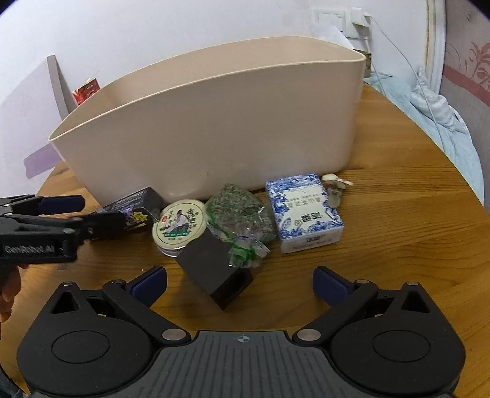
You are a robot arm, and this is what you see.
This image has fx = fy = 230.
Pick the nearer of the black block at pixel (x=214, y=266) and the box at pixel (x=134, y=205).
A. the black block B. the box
A. the black block
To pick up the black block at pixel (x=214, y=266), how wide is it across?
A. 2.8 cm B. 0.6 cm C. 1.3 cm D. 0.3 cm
A. 2.8 cm
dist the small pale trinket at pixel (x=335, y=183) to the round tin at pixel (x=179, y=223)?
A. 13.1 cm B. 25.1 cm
A. 13.1 cm
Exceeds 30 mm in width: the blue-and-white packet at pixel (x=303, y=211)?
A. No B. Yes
B. Yes
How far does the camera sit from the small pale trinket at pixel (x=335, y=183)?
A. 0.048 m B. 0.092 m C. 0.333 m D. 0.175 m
D. 0.175 m
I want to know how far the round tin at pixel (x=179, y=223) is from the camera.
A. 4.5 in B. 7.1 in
B. 7.1 in
